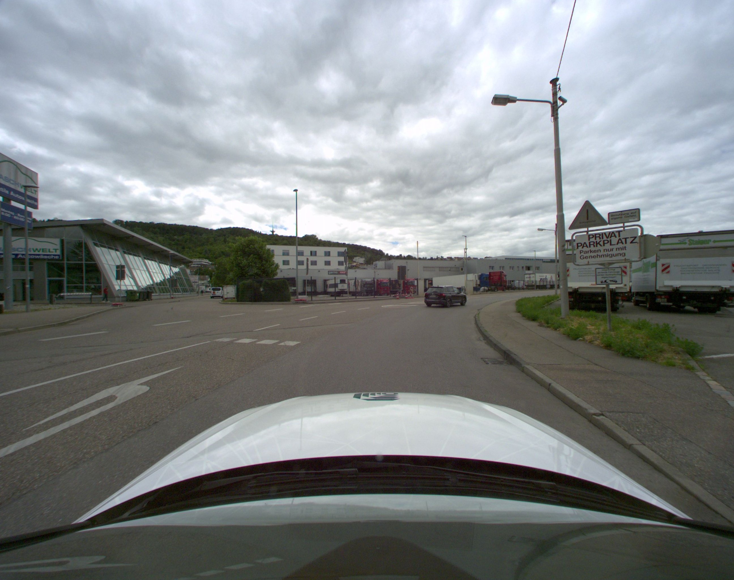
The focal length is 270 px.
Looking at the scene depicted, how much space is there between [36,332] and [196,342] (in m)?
6.52

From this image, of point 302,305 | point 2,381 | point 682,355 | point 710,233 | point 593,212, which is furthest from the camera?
point 302,305

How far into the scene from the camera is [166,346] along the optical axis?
7091 mm

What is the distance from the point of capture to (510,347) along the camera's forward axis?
6.71m

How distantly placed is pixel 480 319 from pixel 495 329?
2957 millimetres

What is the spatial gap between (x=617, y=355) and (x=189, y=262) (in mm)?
86749

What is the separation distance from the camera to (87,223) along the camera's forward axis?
30.8 m

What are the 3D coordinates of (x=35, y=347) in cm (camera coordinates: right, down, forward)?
(-824, 144, 671)

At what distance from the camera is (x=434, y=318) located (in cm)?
1366

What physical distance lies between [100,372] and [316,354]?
12.7 feet

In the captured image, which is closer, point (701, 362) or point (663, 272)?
point (701, 362)

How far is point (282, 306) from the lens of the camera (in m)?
19.3

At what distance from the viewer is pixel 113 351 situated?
22.0 ft

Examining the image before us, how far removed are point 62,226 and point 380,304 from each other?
36444 millimetres

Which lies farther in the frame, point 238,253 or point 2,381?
point 238,253

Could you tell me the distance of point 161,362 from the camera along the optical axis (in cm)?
553

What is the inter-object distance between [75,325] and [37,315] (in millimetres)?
6910

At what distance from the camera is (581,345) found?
21.1 ft

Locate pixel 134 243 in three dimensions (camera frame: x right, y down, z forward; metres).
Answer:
(-38.16, -7.17, 44.08)

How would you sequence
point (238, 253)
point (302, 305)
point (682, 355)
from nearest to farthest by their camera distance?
1. point (682, 355)
2. point (302, 305)
3. point (238, 253)

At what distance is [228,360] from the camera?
18.7 ft

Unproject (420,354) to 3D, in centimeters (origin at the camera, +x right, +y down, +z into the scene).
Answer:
(113, 154, 649)

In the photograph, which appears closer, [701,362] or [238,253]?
[701,362]
